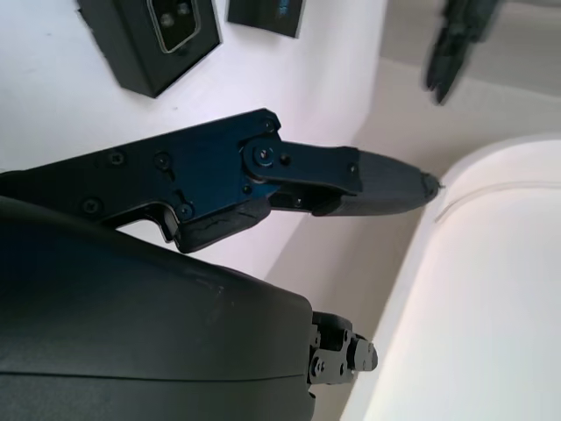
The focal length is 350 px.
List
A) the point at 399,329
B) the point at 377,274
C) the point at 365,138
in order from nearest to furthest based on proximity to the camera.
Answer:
the point at 399,329, the point at 377,274, the point at 365,138

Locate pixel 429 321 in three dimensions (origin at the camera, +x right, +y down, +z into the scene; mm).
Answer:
(306, 237, 738)

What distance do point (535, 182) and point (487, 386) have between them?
57.0cm

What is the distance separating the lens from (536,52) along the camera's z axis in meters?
0.900

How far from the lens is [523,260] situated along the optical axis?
0.793 meters

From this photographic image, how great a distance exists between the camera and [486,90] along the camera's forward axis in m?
1.013

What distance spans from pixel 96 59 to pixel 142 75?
0.033m

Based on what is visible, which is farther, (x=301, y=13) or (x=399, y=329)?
(x=399, y=329)

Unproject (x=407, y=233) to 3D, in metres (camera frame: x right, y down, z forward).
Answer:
(0.299, 0.056, 0.862)

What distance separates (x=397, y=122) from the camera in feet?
3.376

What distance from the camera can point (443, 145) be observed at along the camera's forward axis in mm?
964

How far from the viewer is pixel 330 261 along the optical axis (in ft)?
2.790

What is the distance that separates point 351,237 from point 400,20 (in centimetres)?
61.5

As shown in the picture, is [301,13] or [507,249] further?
[507,249]

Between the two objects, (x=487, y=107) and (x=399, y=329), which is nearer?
(x=399, y=329)

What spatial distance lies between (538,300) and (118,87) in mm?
868

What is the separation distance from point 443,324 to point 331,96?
53.4 cm

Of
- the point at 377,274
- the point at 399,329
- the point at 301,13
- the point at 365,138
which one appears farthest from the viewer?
the point at 365,138

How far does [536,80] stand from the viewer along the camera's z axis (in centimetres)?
96.2

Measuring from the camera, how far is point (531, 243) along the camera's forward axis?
818 millimetres

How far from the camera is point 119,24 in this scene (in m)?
0.209

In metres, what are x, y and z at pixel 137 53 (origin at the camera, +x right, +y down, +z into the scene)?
(-0.099, -0.103, 0.224)

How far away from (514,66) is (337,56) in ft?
2.063
